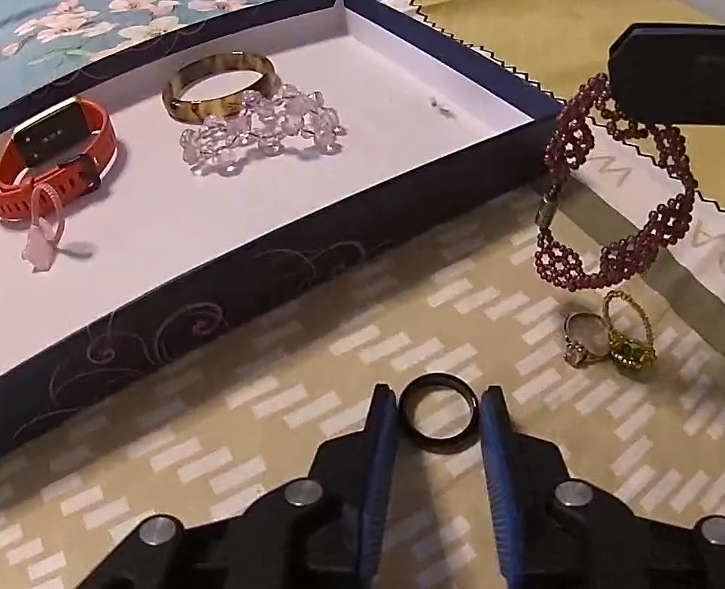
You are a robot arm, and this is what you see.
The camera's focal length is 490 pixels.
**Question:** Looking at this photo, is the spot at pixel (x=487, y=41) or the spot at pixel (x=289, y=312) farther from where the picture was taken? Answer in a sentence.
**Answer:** In this photo, of the spot at pixel (x=487, y=41) and the spot at pixel (x=289, y=312), the more distant one is the spot at pixel (x=487, y=41).

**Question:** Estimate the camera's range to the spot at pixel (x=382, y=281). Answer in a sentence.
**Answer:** The distance from the camera to the spot at pixel (x=382, y=281) is 15.8 cm.

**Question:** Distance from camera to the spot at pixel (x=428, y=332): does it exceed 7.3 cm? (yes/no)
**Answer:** yes

